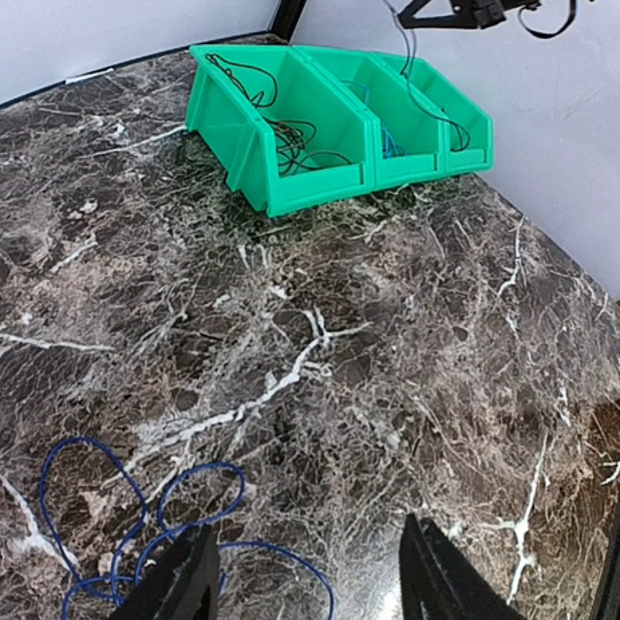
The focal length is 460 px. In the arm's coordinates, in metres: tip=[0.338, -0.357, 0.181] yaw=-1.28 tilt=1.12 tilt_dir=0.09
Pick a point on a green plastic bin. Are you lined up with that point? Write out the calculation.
Green plastic bin: at (235, 127)
Where the gripper would land if it went straight down: (200, 577)
Offset right in the image ~ -0.018 m, ignoring height (the point only appears right of the landing spot because of the viewpoint)
Offset up in the image ~ 0.326 m
Image right, in the arm's axes = (cos(yaw), sin(yaw)) = (cos(-1.28), sin(-1.28)) = (0.287, -0.958)
Image up, in the arm's axes = (-sin(yaw), cos(yaw)) = (0.958, 0.287)
Move = offset right * image right + offset up * image up = -0.018 * (0.287, -0.958) + 0.326 * (0.958, 0.287) = (0.307, 0.111) m
Target = tip + move = (0.338, -0.357) + (0.307, 0.111) = (0.645, -0.246) m
Length of the move = sqrt(0.307**2 + 0.111**2) = 0.326 m
Lined up (within 0.02 m)? 0.326 >= 0.02, so no
